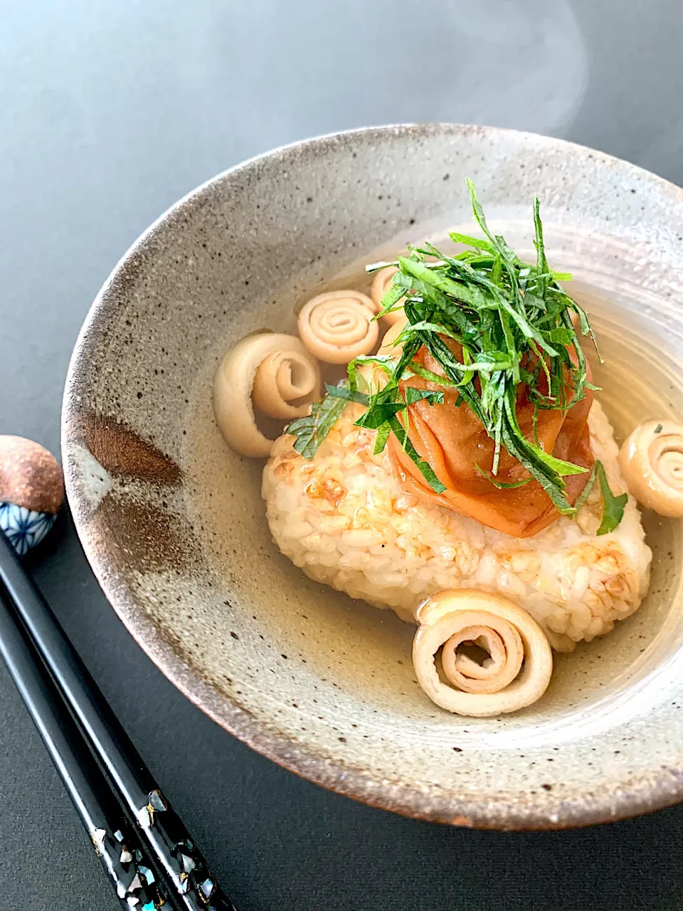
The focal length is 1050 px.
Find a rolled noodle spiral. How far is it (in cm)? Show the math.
Location: (493, 636)
Edges: (416, 618), (546, 689)
Apparent span = √((546 − 416)² + (689 − 618)²) = 148 px
True span ≈ 2.3 cm
Depth = focal length × true span ÷ apparent span = 1050 × 2.3 ÷ 148 = 16.3 cm
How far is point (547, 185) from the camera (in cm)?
18.4
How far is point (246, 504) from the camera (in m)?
0.183
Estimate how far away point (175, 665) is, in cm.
14.1
